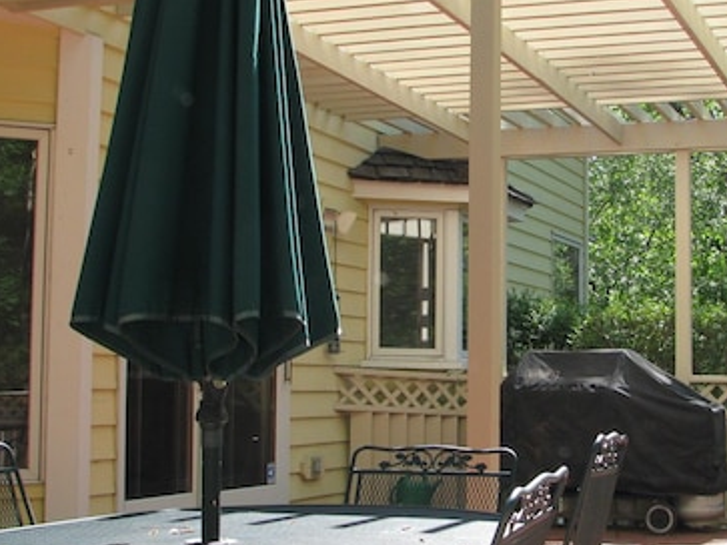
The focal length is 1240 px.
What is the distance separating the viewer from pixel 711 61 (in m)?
7.36

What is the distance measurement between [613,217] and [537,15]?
62.3 ft

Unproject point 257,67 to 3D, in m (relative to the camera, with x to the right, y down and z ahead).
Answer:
(-0.27, -0.53, 3.23)

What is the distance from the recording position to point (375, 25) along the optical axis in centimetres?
721

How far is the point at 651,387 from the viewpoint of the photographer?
862 centimetres

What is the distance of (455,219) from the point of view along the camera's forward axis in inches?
377

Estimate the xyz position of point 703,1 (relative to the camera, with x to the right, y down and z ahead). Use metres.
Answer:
(1.84, -1.47, 6.63)

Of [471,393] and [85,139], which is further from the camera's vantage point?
[85,139]

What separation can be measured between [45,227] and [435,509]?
304 centimetres

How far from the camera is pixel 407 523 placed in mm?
3617

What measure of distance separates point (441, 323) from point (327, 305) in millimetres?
6307

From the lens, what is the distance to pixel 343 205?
9.17m

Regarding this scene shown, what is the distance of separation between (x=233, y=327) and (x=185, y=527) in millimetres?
874

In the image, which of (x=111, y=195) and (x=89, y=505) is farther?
(x=89, y=505)

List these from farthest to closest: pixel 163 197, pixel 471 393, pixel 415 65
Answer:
pixel 415 65, pixel 471 393, pixel 163 197

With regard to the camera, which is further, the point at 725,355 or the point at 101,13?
the point at 725,355

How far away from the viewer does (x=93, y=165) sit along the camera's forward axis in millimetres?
6374

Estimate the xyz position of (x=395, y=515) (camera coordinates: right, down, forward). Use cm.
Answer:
(10, 75, 381)

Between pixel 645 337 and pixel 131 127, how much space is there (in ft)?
28.0

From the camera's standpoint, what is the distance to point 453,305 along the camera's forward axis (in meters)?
9.63

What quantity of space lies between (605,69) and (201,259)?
18.3 feet

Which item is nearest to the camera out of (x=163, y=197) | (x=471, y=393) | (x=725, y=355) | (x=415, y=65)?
(x=163, y=197)

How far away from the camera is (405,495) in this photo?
16.1 feet
